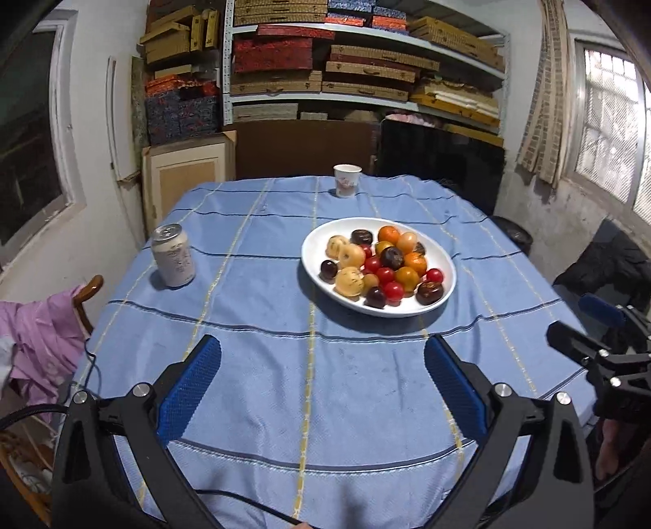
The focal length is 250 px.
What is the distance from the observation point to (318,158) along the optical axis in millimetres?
1407

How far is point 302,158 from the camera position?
1396 mm

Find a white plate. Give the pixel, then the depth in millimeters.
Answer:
(321, 238), 449 millimeters

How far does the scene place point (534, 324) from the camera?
31.8 centimetres

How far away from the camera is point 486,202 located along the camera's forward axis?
155.9cm

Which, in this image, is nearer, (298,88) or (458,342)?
(458,342)

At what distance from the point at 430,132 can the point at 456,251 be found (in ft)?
3.965

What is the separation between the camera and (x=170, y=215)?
0.548m

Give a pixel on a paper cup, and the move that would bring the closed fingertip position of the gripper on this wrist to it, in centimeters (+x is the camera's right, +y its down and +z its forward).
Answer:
(346, 181), offset (6.6, -26.9, 51.4)

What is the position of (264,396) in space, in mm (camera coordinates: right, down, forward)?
(-62, 138, 241)

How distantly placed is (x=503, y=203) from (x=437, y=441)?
1966mm

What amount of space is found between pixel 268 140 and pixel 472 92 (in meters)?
1.485

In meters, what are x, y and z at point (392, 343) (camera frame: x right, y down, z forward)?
(0.091, 0.098, 0.307)

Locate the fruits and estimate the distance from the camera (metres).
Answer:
[385,261], 0.382 metres

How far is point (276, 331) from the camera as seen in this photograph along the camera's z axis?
0.315 metres

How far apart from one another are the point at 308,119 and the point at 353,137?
29.2 centimetres

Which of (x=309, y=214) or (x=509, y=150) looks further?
(x=509, y=150)

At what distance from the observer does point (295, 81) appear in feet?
3.735

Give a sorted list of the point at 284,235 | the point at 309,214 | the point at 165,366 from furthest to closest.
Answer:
the point at 309,214 > the point at 284,235 > the point at 165,366

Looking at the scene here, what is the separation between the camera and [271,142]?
1332 millimetres
